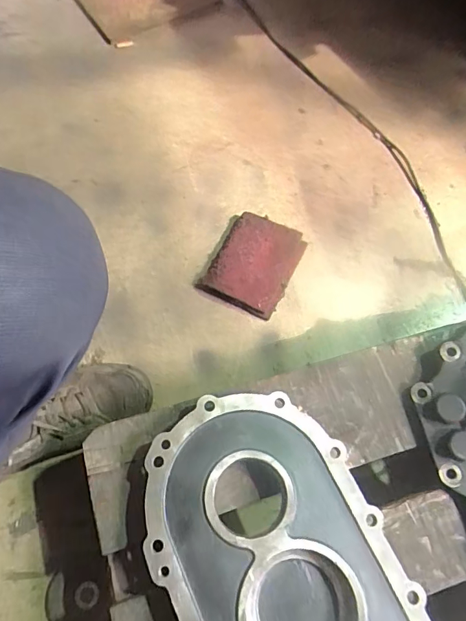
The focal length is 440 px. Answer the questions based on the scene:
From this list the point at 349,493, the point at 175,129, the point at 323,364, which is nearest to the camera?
the point at 349,493

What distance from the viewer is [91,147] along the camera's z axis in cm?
77.8

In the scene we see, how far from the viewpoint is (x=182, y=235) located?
2.383ft

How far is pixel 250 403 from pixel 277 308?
0.804 feet

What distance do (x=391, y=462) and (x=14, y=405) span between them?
540mm

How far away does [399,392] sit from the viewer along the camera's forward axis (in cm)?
50.6

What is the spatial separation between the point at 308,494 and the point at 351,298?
0.34 m

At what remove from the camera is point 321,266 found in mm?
704

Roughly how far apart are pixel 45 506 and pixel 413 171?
79.1 centimetres

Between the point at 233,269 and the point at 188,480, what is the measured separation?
34.1 centimetres

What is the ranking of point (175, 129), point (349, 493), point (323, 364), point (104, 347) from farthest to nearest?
point (175, 129) → point (104, 347) → point (323, 364) → point (349, 493)

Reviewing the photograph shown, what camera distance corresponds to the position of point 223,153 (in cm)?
78.8

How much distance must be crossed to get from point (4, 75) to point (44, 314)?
3.053 feet

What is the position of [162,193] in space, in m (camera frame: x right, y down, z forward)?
(-0.122, -0.202, 0.756)

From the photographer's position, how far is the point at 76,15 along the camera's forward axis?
834 mm

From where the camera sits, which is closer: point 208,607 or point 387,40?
point 208,607

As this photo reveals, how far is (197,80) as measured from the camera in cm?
85.2

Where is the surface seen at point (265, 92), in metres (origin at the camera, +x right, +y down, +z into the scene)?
(0.061, -0.413, 0.832)

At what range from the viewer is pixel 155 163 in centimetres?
77.3

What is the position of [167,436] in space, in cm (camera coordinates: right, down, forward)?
(-6.7, 12.8, 44.8)

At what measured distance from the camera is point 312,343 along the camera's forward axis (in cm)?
67.2

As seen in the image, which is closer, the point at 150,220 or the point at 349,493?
the point at 349,493
